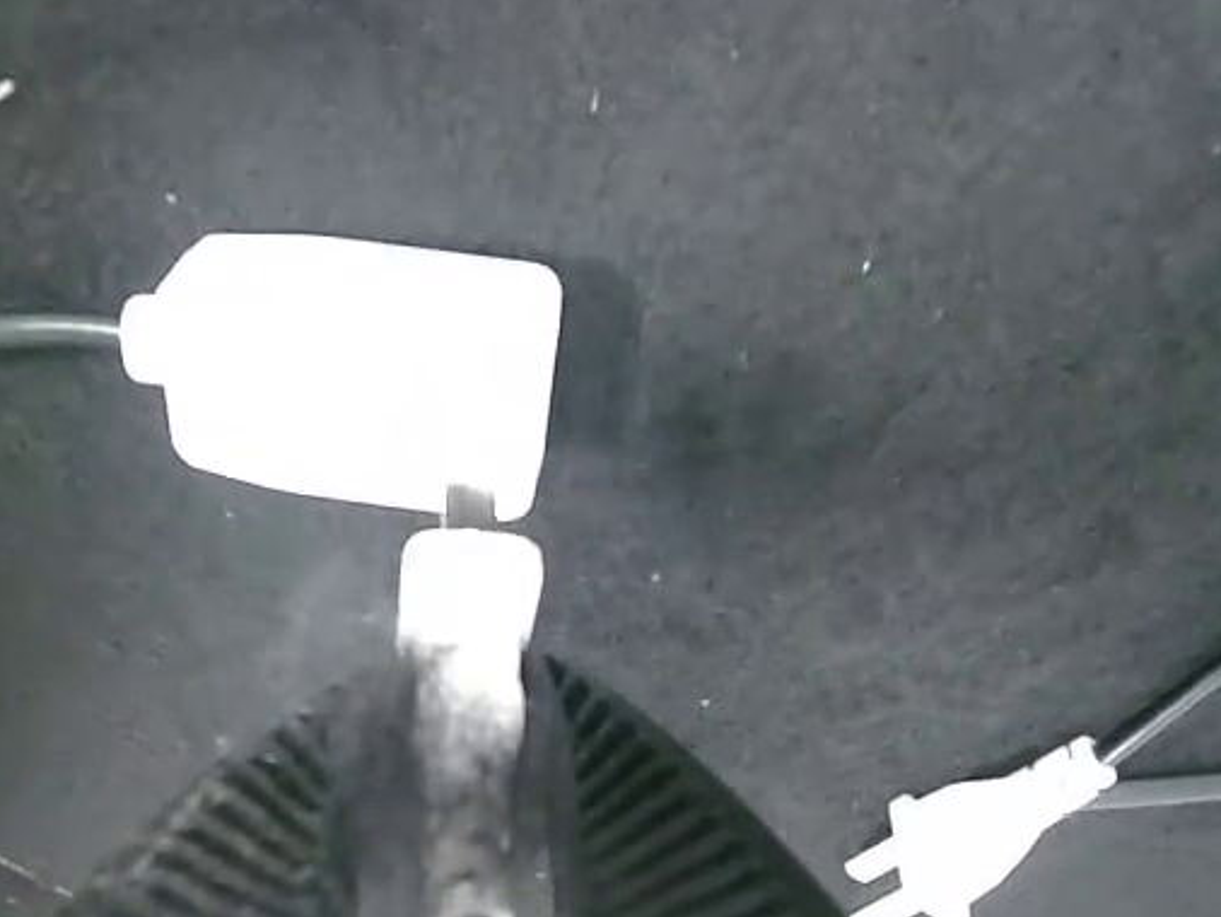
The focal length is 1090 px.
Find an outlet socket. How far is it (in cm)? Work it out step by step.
Position in the image: (355, 365)
Edges: (122, 342), (551, 396)
Apparent span = √((551 - 122)² + (396 - 342)²) = 432 px
Physical span ≈ 5.6 cm
Distance from the camera = focal length · physical span / apparent span = 1090 · 5.6 / 432 = 14.1 cm
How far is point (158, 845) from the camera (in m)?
0.098
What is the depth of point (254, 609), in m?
0.185
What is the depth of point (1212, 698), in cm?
18.0
